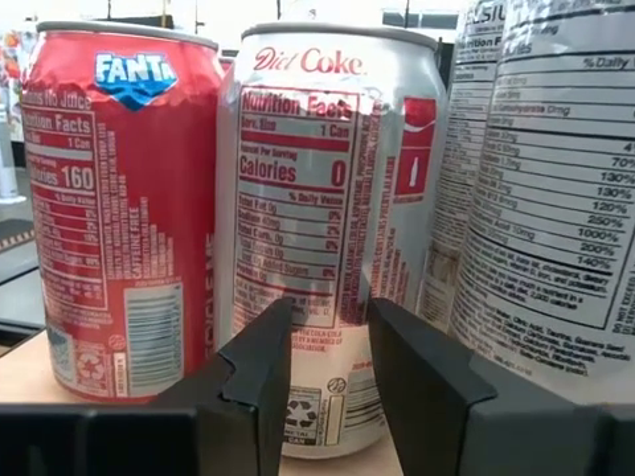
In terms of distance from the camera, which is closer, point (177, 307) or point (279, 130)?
point (279, 130)

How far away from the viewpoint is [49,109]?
0.367 ft

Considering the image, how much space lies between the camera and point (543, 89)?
0.294 feet

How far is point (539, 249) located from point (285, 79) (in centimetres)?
6.7

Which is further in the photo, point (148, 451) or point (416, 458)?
point (416, 458)

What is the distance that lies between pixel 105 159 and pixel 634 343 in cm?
13.3

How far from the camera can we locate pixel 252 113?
10.2 cm

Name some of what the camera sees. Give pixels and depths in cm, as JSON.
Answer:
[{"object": "silver Diet Coke can", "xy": [324, 198], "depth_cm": 10.3}, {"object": "red Fanta can", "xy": [126, 210], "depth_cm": 12.1}]

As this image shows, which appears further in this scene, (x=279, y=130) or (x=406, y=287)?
(x=406, y=287)

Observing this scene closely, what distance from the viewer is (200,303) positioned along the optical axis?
14.2cm

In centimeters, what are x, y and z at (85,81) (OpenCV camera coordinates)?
(-6.1, -4.1, 11.0)

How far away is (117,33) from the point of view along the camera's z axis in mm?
113

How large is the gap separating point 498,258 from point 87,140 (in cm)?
10.9

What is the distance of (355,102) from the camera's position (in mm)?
98

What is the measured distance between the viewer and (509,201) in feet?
0.319

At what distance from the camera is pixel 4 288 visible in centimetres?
49.9

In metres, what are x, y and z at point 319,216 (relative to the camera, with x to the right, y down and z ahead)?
(0.000, -0.005, 0.104)

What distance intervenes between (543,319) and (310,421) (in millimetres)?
67
